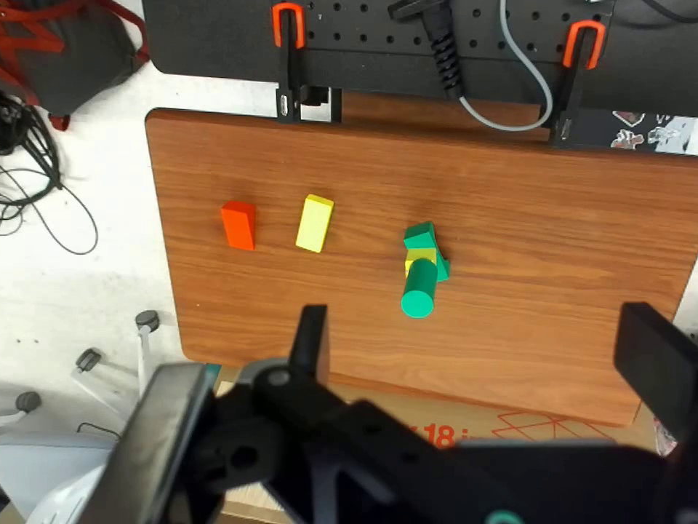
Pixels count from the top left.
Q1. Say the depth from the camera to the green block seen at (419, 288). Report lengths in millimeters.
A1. Roughly 471 millimeters.

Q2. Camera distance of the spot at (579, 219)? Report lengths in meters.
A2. Roughly 0.53 meters.

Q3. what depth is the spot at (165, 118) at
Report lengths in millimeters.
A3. Roughly 591 millimeters.

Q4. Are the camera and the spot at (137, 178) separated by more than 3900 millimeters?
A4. No.

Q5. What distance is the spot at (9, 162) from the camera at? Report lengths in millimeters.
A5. Roughly 1735 millimeters.

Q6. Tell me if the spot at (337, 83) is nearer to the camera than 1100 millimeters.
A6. Yes.

